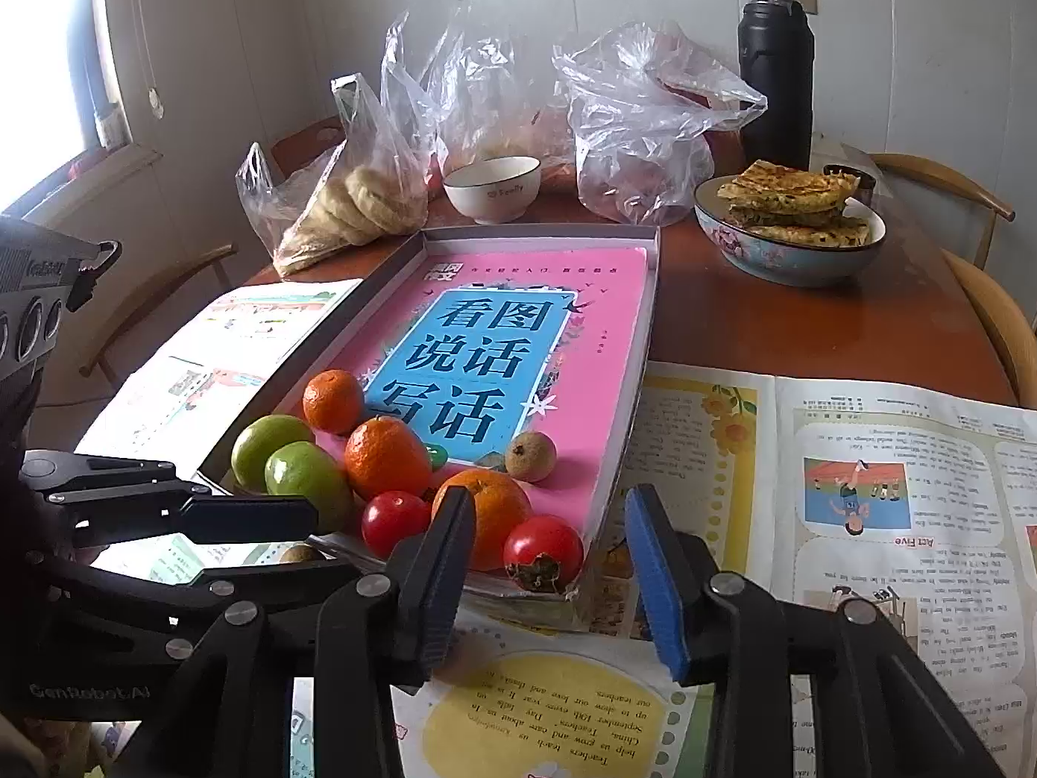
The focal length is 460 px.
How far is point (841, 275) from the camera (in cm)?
31.1
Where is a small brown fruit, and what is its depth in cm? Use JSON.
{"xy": [531, 450], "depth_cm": 20.3}
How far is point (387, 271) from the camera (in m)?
0.369
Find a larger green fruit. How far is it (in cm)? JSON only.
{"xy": [267, 434], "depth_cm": 20.4}
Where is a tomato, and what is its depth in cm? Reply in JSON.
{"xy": [544, 552], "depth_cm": 14.2}
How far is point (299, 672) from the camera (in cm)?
6.0
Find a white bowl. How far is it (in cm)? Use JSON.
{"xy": [490, 192], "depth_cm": 44.9}
